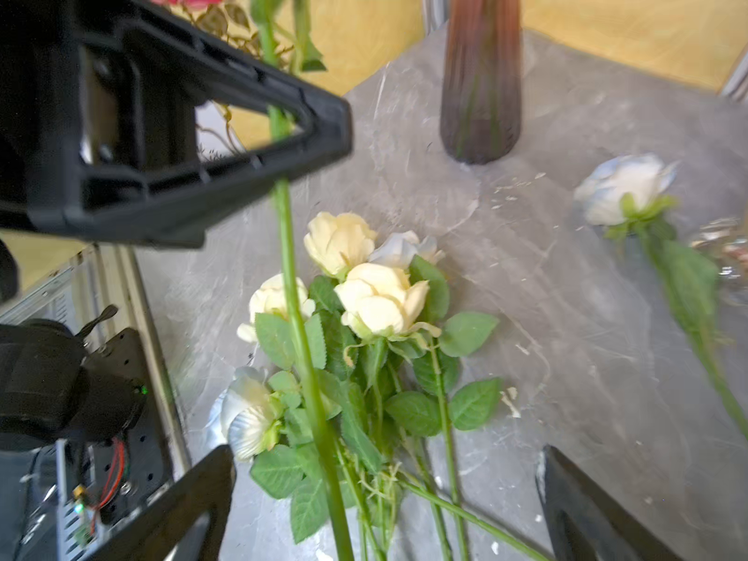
Which item is narrower across in real life, the bloom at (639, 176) or the green leaf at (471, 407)? -> green leaf
With respect to the green leaf at (471, 407), what is the relative position of the bloom at (639, 176) along the camera's left/right, up/down and forward/back axes? (Unit: millimetres) Positive means left and up and forward. -> -163, +190, +25
To place the green leaf at the cream-white rose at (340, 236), which direction across the image would it travel, left or right? -> left
